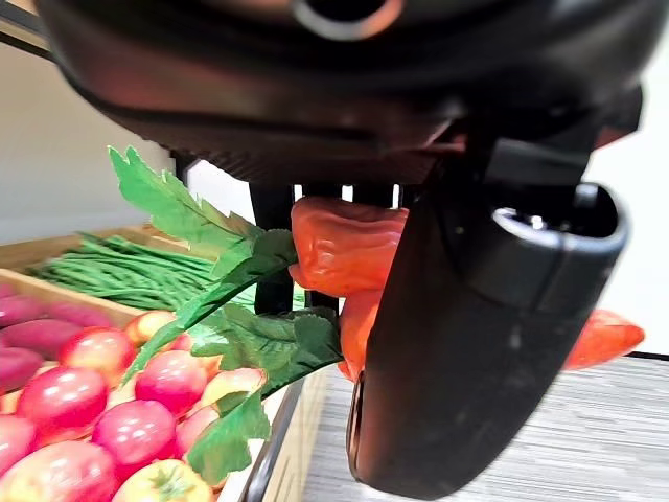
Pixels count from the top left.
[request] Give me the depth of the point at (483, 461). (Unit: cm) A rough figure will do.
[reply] 8 cm
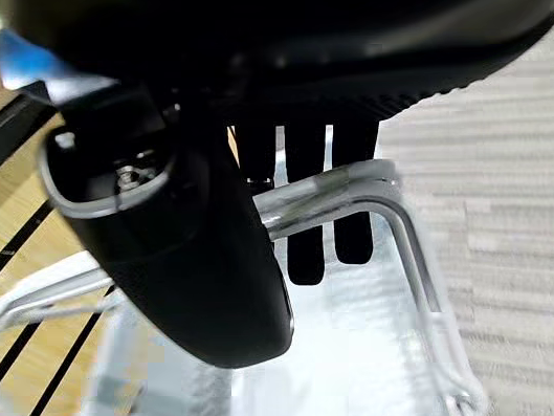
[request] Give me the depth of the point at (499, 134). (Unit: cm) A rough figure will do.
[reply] 94 cm
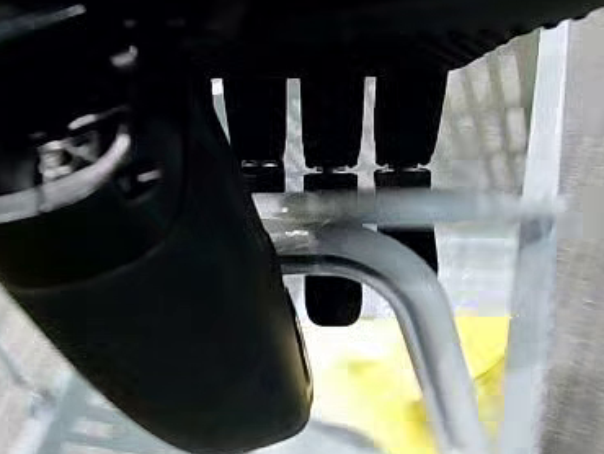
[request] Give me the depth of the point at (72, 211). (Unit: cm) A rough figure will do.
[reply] 5 cm
